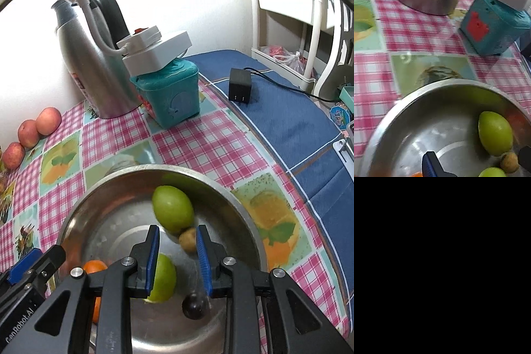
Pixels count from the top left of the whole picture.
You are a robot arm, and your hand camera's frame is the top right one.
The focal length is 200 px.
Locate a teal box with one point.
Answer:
(493, 29)

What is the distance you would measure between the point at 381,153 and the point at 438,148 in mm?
70

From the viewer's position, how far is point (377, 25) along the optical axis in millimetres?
254

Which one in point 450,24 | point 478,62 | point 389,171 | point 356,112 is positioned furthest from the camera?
point 450,24

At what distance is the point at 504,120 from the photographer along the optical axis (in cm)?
22.0

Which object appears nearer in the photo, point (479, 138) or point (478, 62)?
point (479, 138)

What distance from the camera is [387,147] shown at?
159mm

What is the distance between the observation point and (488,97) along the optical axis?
23.4 centimetres

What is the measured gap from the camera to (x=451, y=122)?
223 mm

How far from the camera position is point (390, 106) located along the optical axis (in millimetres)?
202

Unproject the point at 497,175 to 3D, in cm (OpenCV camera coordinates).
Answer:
(6.0, 8.4, 18.0)

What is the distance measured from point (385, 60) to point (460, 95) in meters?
0.10

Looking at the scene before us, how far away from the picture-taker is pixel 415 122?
0.19 meters

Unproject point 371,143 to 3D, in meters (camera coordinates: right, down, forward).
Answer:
(-0.055, 0.044, 0.144)

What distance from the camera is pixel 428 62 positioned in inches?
10.07

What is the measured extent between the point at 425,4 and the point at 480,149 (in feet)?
0.77

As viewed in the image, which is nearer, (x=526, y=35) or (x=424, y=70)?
(x=424, y=70)

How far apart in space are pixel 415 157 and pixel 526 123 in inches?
5.87
